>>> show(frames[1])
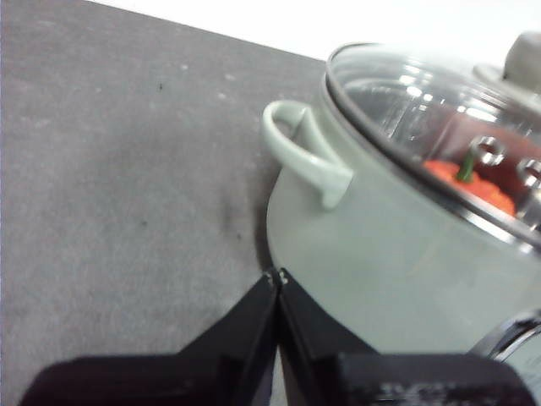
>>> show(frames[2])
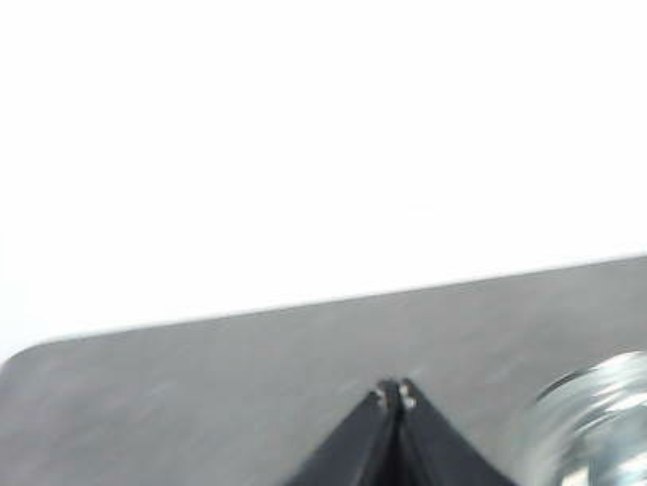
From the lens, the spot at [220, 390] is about 73 cm away.
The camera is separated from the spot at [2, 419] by 74 cm.
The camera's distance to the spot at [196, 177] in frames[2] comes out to 82 cm.
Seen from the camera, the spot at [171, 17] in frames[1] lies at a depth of 69 cm.
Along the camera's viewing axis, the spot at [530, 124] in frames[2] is 83 cm out.
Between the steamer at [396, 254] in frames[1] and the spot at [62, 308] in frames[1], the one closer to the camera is the steamer at [396, 254] in frames[1].
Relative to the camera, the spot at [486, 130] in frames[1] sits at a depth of 32 cm.
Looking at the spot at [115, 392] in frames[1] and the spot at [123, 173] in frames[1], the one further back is the spot at [123, 173] in frames[1].
